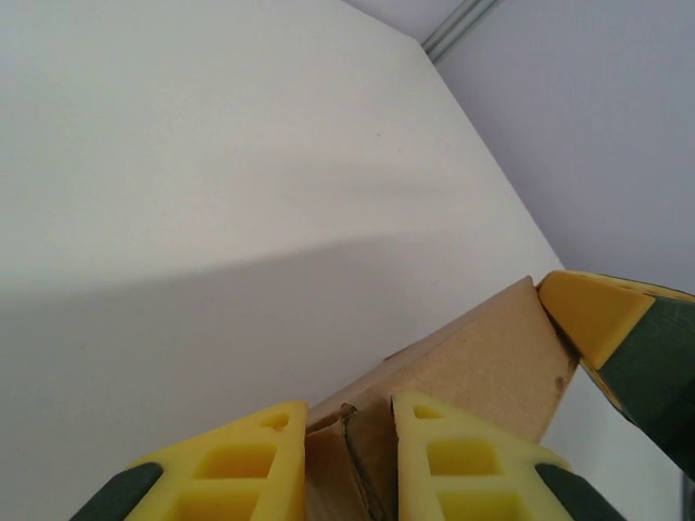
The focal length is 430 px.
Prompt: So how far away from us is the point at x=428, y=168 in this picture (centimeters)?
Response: ~44 cm.

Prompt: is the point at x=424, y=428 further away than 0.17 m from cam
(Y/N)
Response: N.

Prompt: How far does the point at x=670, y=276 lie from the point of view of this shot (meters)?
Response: ~0.57 m.

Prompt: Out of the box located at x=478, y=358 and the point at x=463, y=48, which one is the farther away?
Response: The point at x=463, y=48.

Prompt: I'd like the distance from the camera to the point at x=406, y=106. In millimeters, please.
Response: ~493 mm.

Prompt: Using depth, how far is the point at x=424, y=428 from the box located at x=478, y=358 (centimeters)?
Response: ~6 cm.

